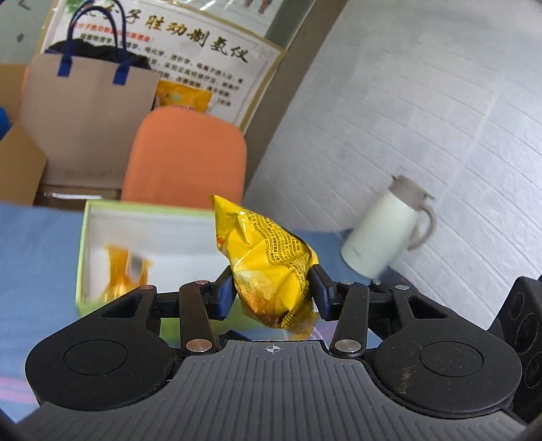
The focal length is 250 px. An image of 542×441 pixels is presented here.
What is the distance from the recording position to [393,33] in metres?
0.661

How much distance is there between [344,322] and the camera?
0.240 ft

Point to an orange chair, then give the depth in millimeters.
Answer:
[186,156], 652 millimeters

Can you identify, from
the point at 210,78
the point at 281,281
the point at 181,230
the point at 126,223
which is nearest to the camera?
the point at 281,281

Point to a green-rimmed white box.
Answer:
[81,258]

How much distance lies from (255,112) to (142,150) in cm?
61.6

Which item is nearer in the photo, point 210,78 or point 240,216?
point 240,216

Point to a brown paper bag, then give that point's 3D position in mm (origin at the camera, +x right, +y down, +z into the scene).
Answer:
(88, 115), at (-517, -269, 513)

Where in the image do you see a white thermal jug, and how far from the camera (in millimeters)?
(386, 227), 553 millimeters

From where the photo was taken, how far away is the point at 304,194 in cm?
96.0

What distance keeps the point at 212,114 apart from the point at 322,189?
54.0cm

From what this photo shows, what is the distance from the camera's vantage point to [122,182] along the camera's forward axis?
2.246 ft

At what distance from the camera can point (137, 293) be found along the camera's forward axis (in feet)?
0.279

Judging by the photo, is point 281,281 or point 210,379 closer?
point 210,379

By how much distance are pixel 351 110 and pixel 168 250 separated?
749 mm

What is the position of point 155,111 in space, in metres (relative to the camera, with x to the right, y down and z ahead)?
(-0.316, -0.265, 0.567)

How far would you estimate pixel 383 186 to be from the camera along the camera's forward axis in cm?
70.4

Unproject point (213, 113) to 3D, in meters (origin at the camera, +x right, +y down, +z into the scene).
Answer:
(-0.262, -0.413, 0.965)

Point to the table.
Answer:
(37, 258)

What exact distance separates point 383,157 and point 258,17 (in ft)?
2.325

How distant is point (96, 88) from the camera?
0.489m

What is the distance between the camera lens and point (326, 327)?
1.288 ft

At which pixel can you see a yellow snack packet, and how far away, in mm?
[268,261], 138 mm
